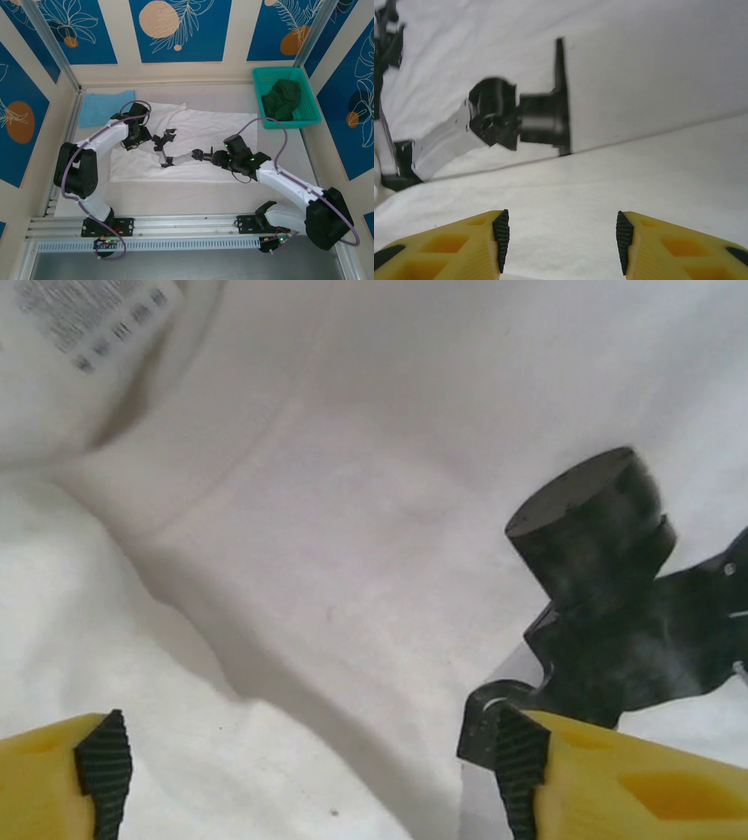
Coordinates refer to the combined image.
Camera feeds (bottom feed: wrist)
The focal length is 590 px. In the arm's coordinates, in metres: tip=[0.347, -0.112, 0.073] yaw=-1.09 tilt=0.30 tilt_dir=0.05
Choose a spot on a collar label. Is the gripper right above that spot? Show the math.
Collar label: pixel (83, 289)
Going straight down, the gripper lands at: (281, 623)
Gap right in the picture ≈ -0.042 m
Gap up in the picture ≈ 0.079 m
Picture right, in the arm's axes = (cos(yaw), sin(yaw)) = (cos(-1.09), sin(-1.09)) = (0.462, -0.887)
Picture up, in the arm's axes = (-sin(yaw), cos(yaw)) = (0.887, 0.462)
Move = gap right * picture right + gap up * picture up = -0.042 * (0.462, -0.887) + 0.079 * (0.887, 0.462) = (0.051, 0.074) m
Target = tip + move = (0.347, -0.112) + (0.051, 0.074) = (0.398, -0.038) m
Distance to move = sqrt(0.051^2 + 0.074^2) = 0.090 m
Lined up (within 0.02 m)? 0.090 >= 0.02, so no
